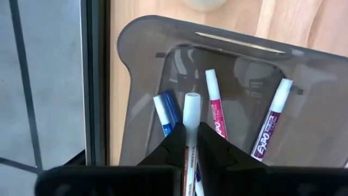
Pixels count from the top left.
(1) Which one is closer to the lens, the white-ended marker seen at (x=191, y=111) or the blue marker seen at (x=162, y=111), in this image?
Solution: white-ended marker
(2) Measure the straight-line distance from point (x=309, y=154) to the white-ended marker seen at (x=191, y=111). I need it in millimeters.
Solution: 153
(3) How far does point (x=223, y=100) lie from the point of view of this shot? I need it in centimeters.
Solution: 17.8
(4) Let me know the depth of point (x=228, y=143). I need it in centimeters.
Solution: 7.5
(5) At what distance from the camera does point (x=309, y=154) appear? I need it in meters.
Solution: 0.172
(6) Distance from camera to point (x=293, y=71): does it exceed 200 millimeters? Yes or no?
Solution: No
